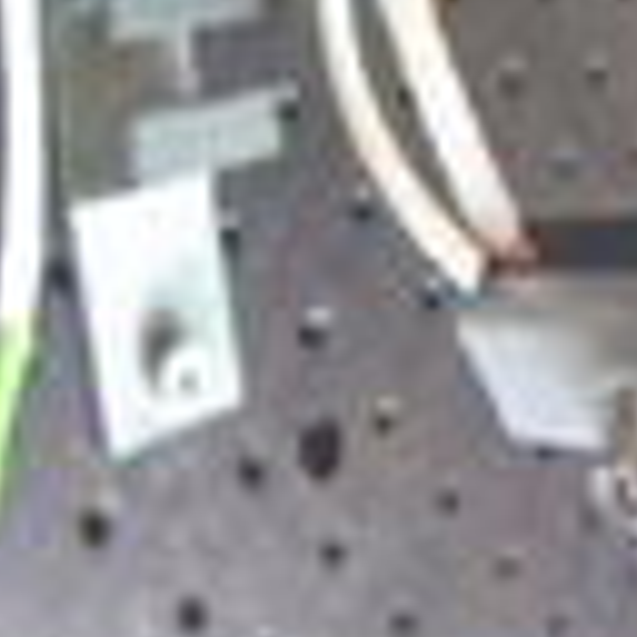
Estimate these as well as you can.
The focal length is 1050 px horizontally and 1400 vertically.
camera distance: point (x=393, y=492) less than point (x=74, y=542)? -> No
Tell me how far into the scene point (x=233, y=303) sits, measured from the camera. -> Approximately 204 mm
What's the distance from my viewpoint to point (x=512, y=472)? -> Approximately 254 mm
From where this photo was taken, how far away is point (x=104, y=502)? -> Approximately 187 mm
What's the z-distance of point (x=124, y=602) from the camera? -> Approximately 189 mm
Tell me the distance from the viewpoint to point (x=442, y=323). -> Approximately 239 mm
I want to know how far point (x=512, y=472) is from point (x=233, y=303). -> Approximately 87 mm
